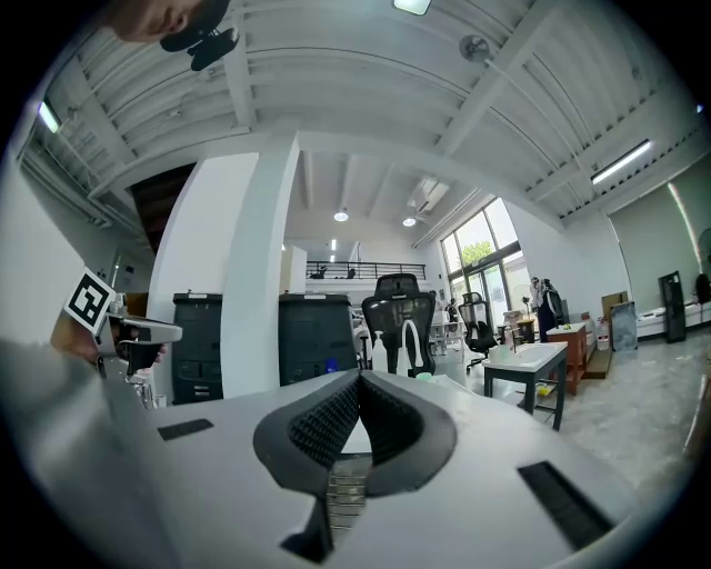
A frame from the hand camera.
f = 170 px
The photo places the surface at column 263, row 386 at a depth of 0.61m.
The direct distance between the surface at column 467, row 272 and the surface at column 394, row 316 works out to 6.02m.
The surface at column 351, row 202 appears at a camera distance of 6.55m.
